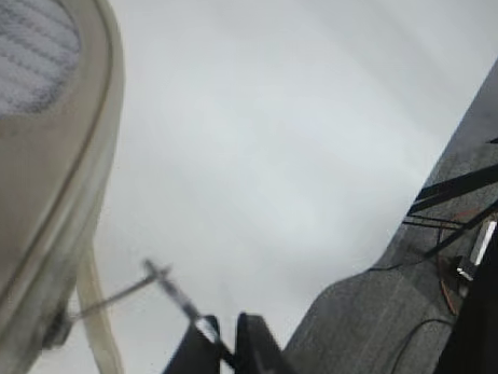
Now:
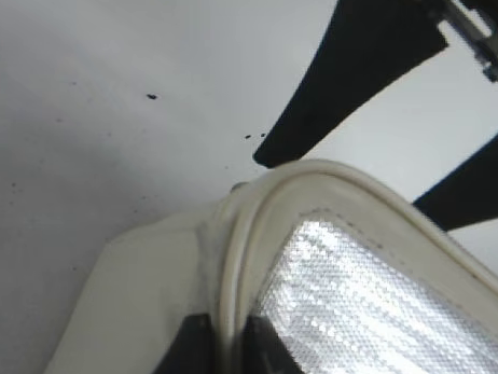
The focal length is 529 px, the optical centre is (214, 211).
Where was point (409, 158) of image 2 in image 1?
[214, 90]
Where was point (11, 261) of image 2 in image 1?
out of view
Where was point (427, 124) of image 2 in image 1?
[240, 67]
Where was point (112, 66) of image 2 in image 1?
out of view
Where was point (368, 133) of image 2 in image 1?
[177, 56]
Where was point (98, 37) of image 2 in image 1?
out of view
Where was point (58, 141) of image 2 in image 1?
out of view
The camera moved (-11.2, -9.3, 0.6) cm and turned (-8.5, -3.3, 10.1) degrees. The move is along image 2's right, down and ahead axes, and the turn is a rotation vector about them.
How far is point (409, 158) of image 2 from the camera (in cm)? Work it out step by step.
Match in image 1: (214, 90)
Lens distortion: small
Without the rotation = (214, 90) rotated by (8.5, 3.3, -10.1) degrees = (216, 3)
Shift in x = 216 - 409 = -193 px
Pixels from centre = 216 - 214 = 2 px
Depth = (focal length * move right - pixels from centre * move ahead) / shift = (529 * (-11.2) - 2 * 0.6) / (-193) = (-5924.8 - 1.2) / (-193) = -5926 / (-193) = 30.7 cm
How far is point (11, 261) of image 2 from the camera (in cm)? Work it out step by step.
Match in image 1: out of view, so can't triangulate
Depth ~ 23.2 cm
